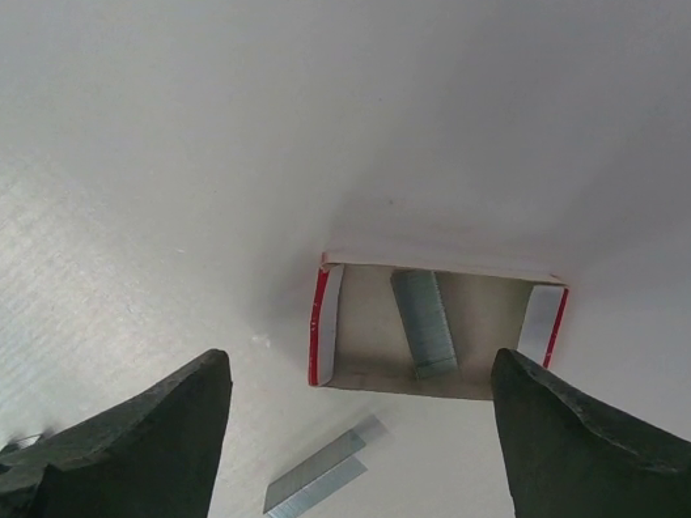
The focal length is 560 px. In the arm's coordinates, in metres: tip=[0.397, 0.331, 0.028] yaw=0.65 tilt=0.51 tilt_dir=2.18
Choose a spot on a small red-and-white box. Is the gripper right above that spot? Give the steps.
Small red-and-white box: pixel (503, 301)
Where the gripper would land: (359, 330)
Gap right in the image ≈ 0.042 m
Gap up in the image ≈ 0.009 m
Image right, in the arm's axes = (cos(yaw), sin(yaw)) = (cos(0.65), sin(0.65)) = (0.796, 0.605)
Image up, in the arm's axes = (-sin(yaw), cos(yaw)) = (-0.605, 0.796)
Move = gap right * image right + gap up * image up = 0.042 * (0.796, 0.605) + 0.009 * (-0.605, 0.796) = (0.028, 0.033) m
New position = tip + move = (0.397, 0.331) + (0.028, 0.033) = (0.425, 0.364) m
Length of the move = sqrt(0.028^2 + 0.033^2) = 0.043 m
Lined up (within 0.02 m)? 0.043 >= 0.02, so no
